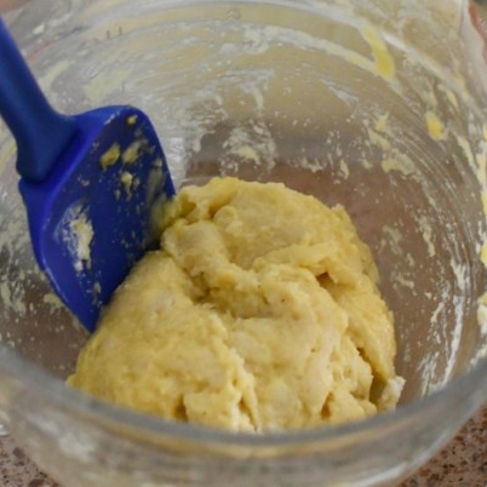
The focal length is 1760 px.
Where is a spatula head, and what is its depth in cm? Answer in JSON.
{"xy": [99, 206], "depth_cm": 59.3}
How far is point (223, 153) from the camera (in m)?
0.67
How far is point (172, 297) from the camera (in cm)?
58.8
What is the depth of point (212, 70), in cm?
64.7
